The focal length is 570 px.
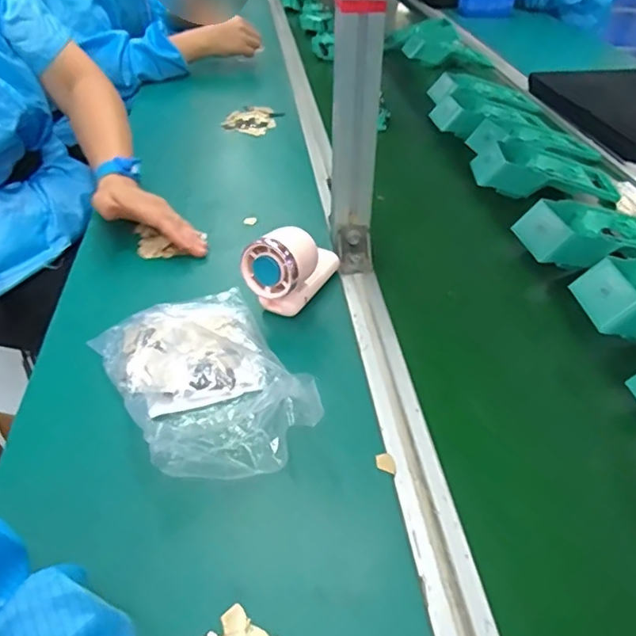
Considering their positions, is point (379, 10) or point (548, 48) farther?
point (548, 48)

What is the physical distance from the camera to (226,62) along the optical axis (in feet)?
3.809

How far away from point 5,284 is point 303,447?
572 mm

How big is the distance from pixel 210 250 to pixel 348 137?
203 mm

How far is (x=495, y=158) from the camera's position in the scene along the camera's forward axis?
2.438 feet

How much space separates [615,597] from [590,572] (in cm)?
1.9

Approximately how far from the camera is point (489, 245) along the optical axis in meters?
0.691

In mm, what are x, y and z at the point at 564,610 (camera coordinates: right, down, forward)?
(155, 184, 364)

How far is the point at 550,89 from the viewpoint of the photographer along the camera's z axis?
1.057 metres

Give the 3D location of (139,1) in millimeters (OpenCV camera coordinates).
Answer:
(-412, -729, 1289)

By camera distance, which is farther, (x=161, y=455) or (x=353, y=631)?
(x=161, y=455)

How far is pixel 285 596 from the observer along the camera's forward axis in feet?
1.157

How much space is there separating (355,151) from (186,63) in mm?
710

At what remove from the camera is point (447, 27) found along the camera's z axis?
129.6 centimetres

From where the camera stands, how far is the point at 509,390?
0.510 metres

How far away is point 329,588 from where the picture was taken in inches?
14.04

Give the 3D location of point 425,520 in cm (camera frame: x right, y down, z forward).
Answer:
(7.4, 13.9, 39.5)

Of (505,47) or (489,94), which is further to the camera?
(505,47)

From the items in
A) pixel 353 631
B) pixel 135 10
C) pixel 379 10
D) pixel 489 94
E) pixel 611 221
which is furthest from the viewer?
pixel 135 10

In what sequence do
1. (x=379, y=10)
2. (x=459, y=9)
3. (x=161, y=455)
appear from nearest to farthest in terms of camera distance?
(x=161, y=455) → (x=379, y=10) → (x=459, y=9)

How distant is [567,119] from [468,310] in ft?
1.983

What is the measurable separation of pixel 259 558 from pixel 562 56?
183.2cm

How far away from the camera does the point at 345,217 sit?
0.623m
